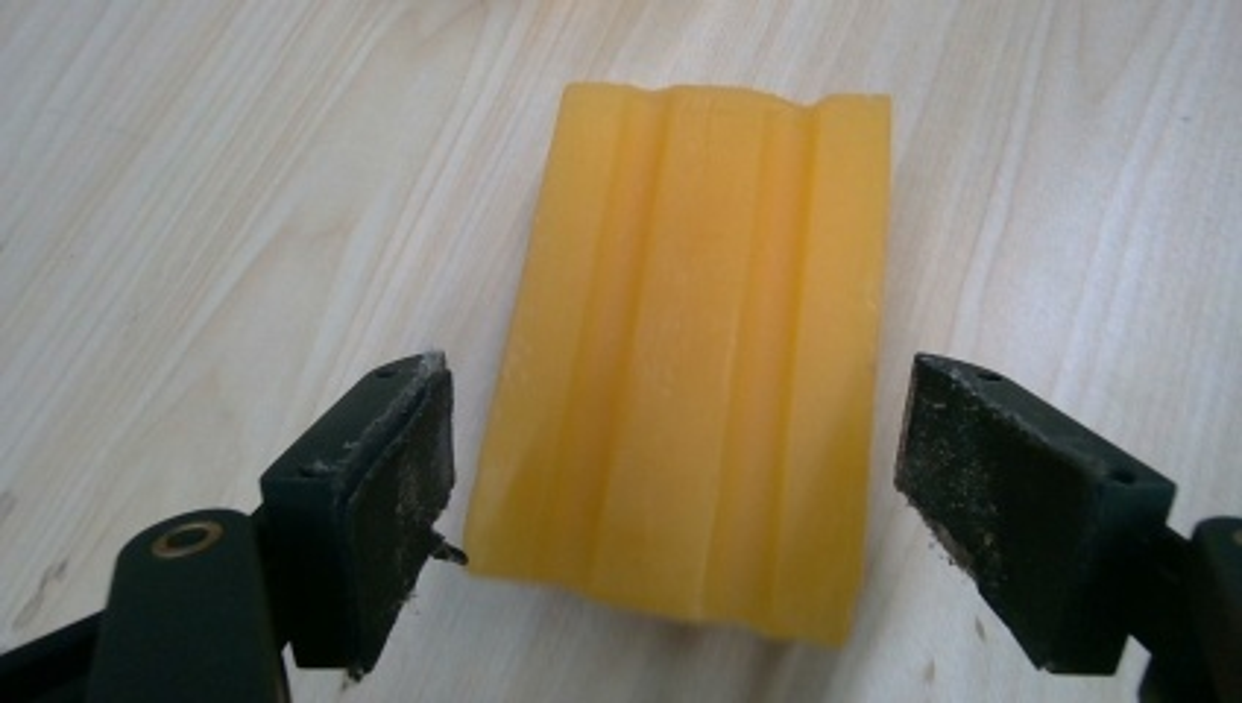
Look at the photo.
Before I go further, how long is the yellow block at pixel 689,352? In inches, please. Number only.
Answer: 4.1
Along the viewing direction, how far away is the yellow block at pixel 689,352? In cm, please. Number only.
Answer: 12.0
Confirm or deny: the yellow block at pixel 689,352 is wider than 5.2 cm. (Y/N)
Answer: Y
